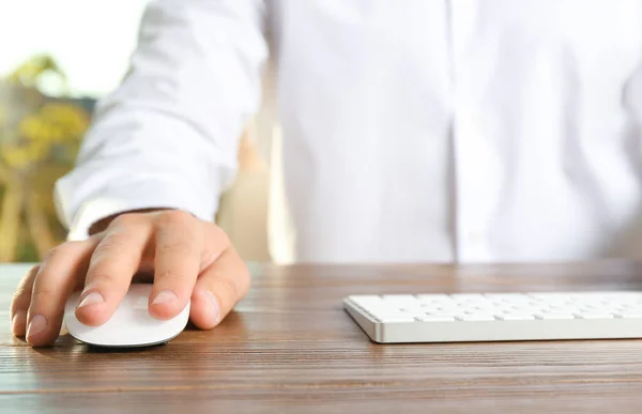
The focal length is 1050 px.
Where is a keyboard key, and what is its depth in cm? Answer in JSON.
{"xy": [554, 316], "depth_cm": 48.5}
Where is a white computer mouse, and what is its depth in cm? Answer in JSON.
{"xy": [126, 322], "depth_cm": 46.5}
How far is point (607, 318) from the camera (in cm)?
48.3
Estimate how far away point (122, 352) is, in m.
0.46
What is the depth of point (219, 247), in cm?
57.9
